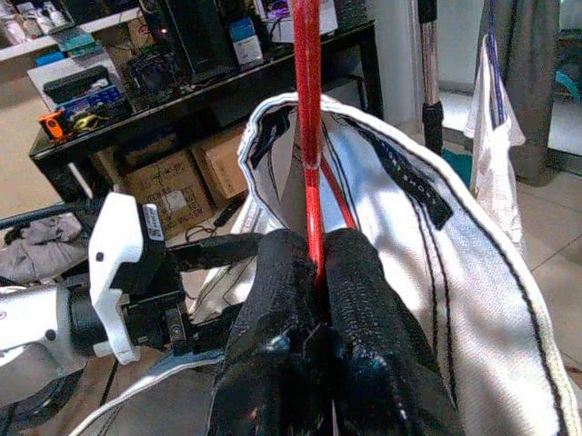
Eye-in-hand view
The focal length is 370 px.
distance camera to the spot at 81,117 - 117.4 centimeters
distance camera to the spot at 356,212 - 13.9 centimeters
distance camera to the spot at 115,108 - 121.4 centimeters
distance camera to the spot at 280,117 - 12.8 centimeters
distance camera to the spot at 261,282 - 7.3 centimeters
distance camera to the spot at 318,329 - 6.2 centimeters
